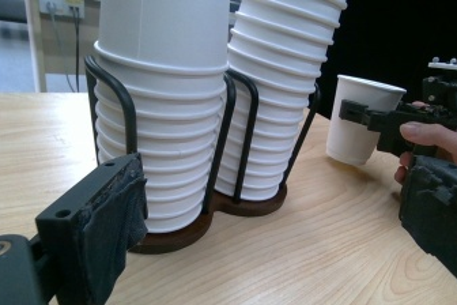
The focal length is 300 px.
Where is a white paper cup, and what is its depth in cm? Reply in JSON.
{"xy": [155, 31], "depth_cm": 15.9}
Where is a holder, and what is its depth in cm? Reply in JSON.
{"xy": [158, 243], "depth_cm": 22.3}
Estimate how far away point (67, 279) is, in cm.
6.8
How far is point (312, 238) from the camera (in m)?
0.28
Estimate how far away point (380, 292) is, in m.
0.24
